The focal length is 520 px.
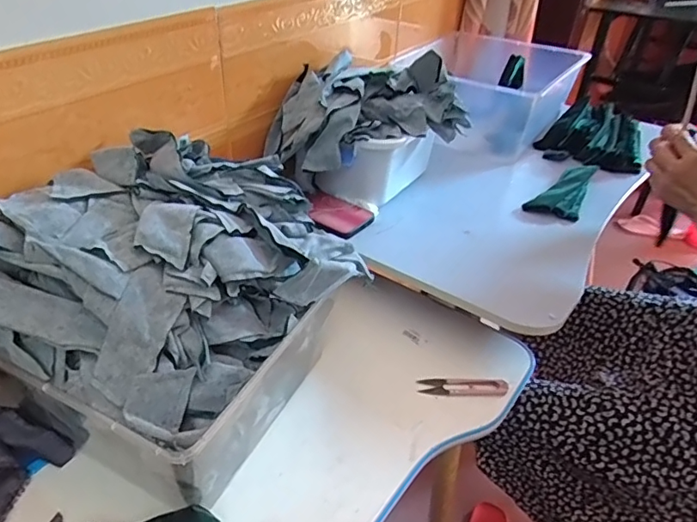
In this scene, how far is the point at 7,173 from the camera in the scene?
520 mm

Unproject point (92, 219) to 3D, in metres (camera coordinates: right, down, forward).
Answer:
(-0.251, -0.041, 0.487)

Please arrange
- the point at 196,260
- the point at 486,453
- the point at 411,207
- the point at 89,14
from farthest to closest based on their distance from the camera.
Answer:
the point at 89,14, the point at 486,453, the point at 411,207, the point at 196,260

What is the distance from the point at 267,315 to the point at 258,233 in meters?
0.087

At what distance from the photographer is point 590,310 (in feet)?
3.531

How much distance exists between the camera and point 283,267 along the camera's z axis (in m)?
0.525

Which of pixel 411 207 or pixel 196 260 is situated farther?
pixel 411 207

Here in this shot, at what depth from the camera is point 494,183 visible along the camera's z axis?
958 millimetres

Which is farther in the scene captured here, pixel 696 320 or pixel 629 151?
pixel 629 151

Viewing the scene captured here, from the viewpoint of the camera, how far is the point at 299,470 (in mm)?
522

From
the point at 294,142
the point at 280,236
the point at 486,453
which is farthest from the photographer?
the point at 486,453

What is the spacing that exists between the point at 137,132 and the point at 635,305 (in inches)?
37.32

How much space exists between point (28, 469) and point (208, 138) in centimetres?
47.4

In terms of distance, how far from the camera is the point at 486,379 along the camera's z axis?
25.23 inches

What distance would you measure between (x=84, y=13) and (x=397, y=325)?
4.241ft

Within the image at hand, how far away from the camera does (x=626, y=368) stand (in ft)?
3.058

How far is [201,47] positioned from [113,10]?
964 mm

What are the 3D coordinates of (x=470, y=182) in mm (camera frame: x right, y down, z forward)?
(218, -142, 959)

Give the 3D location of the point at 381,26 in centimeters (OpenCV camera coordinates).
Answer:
(8.1, -60.2, 133.7)

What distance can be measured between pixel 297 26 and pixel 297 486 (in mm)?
673

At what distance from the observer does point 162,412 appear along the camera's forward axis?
1.434 ft

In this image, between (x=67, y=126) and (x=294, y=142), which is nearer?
(x=67, y=126)

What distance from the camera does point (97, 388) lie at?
0.428 metres
